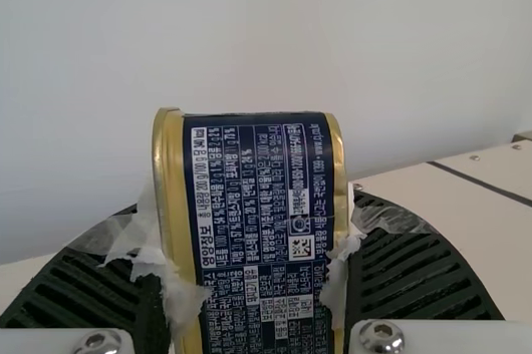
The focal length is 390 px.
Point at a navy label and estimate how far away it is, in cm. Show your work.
Location: (260, 169)
Opposite edges: (195, 264), (327, 259)
Span in pixels = √((327 - 195)² + (264 - 259)²) = 132 px
Actual span ≈ 3.4 cm
Depth = focal length · actual span / span in pixels = 390 · 3.4 / 132 = 10.0 cm
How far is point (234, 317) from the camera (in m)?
0.102
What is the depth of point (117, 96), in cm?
31.1
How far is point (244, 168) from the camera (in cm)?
9.5
